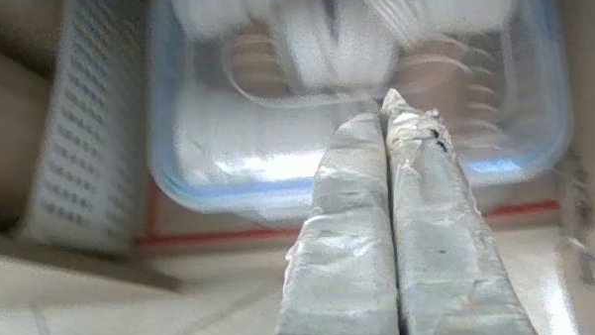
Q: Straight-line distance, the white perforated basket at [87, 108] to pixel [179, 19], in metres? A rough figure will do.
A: 0.14 metres
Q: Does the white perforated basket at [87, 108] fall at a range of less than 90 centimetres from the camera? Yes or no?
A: Yes
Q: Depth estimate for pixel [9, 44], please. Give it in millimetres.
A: 569 millimetres
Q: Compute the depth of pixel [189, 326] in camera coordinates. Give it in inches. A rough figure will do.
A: 30 inches
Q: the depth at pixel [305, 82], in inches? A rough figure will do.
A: 20 inches
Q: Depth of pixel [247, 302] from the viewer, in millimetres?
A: 747 millimetres
